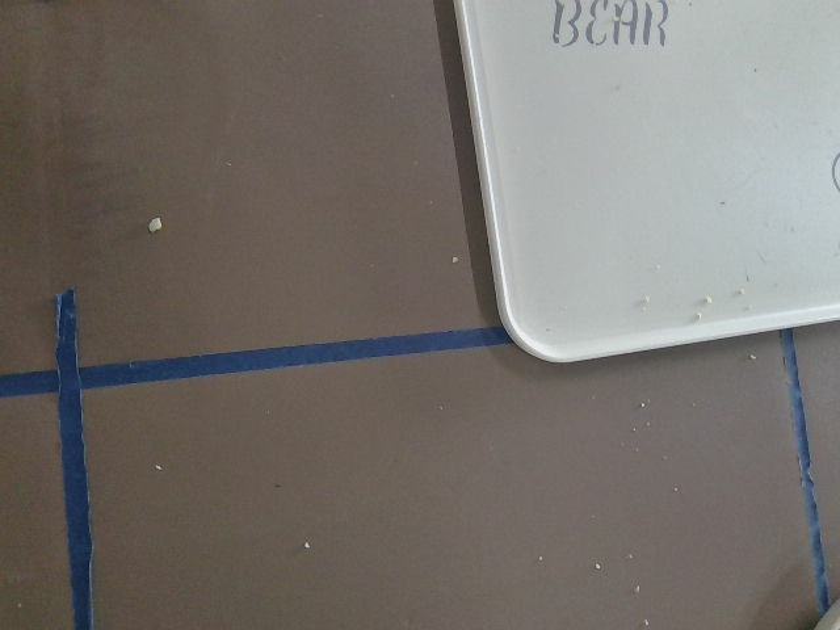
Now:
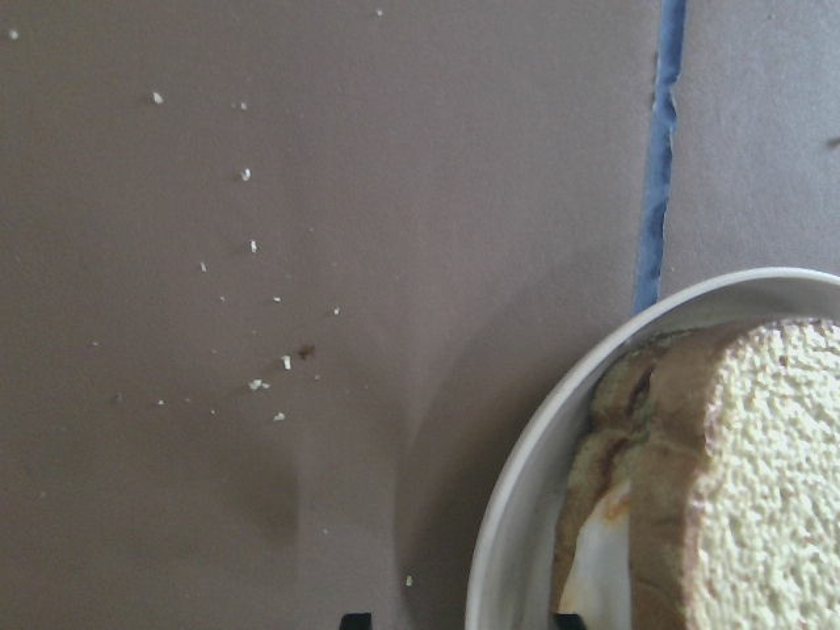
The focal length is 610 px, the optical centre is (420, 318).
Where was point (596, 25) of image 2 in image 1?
[768, 456]
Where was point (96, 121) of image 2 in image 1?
[580, 586]
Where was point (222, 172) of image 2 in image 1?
[630, 591]
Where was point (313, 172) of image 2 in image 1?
[665, 577]
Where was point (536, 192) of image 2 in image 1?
[760, 549]
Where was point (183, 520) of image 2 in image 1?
out of view
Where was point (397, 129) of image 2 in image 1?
[695, 542]
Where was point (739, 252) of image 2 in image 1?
out of view
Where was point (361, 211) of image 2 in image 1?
[688, 588]
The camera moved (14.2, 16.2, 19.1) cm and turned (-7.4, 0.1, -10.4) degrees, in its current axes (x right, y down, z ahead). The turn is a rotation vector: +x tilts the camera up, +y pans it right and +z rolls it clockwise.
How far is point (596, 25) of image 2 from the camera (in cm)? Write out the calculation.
Same point in image 1: (768, 456)
Lens distortion: small
With the camera's turn undone = (768, 456) rotated by (7.4, -0.1, 10.4) degrees = (735, 434)
Shift in y = 434 - 25 = 409 px
Pixels from centre = 434 - 318 = 116 px
Depth = (focal length · move down - pixels from centre · move ahead) / shift = (610 · 16.2 - 116 · 19.1) / 409 = (9882 - 2215.6) / 409 = 7666.4 / 409 = 18.7 cm
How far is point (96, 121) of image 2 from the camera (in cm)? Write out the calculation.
Same point in image 1: (580, 586)
Lens distortion: small
With the camera's turn undone = (580, 586) rotated by (7.4, -0.1, 10.4) degrees = (530, 520)
Shift in x = 530 - 96 = 434 px
Pixels from centre = 530 - 420 = 110 px
Depth = (focal length · move right - pixels from centre · move ahead) / shift = (610 · 14.2 - 110 · 19.1) / 434 = (8662 - 2101) / 434 = 6561 / 434 = 15.1 cm
